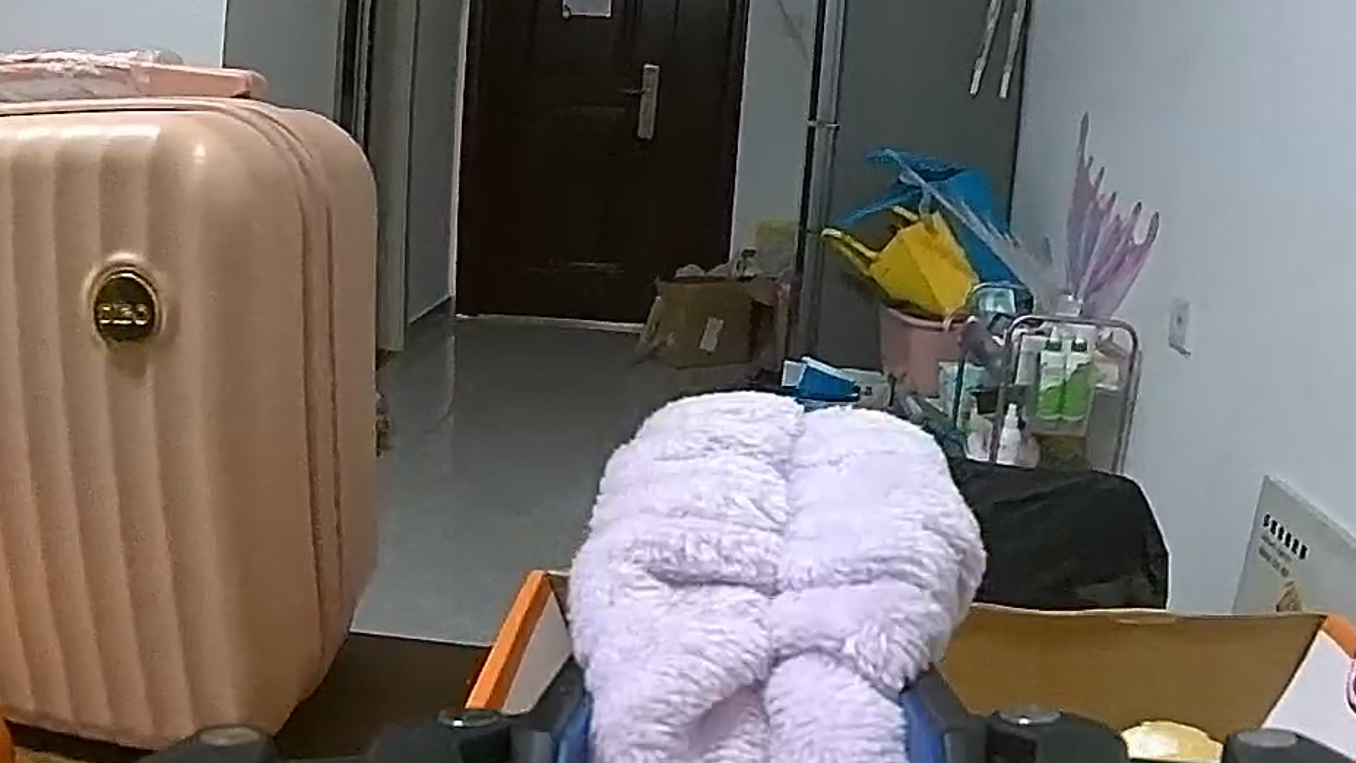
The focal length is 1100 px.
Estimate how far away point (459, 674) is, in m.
0.451
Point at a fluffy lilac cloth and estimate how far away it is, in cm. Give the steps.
Pixel: (764, 667)
Edges: (575, 646), (907, 685)
Span in pixels = √((907 − 575)² + (685 − 646)²) = 334 px
Physical span ≈ 4.2 cm
Depth = focal length × physical span / span in pixels = 1100 × 4.2 / 334 = 13.8 cm
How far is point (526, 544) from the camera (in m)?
2.435
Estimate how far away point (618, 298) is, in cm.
472.3
